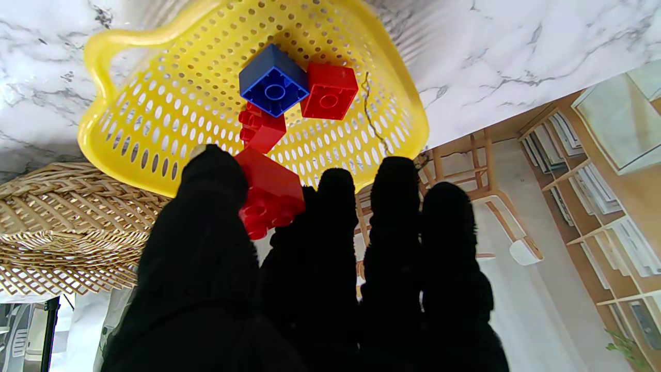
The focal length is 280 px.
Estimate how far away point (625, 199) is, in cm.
51.4
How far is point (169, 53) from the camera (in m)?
0.162
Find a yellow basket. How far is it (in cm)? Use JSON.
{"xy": [171, 111], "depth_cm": 18.2}
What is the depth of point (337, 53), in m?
0.184
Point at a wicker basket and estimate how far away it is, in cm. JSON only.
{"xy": [76, 217], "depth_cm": 21.9}
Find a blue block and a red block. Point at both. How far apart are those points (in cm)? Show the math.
Blue block: at (271, 78), depth ≈ 16.9 cm
Red block: at (331, 79), depth ≈ 18.3 cm
Gap across the image ≈ 3.7 cm
Depth gap = 18.3 - 16.9 = 1.4 cm
Total distance = sqrt(gap across the image^2 + depth gap^2) = sqrt(3.7^2 + 1.4^2) = 4.0 cm
